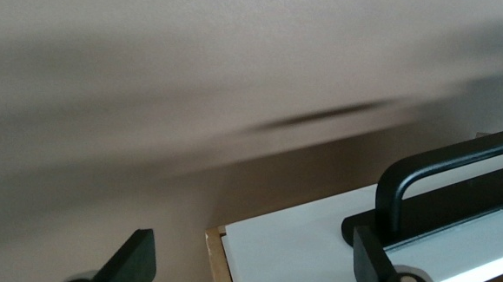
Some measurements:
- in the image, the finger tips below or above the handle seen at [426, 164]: below
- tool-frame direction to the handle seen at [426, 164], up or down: up
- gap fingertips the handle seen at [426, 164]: 9 centimeters
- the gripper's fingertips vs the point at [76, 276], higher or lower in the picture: higher
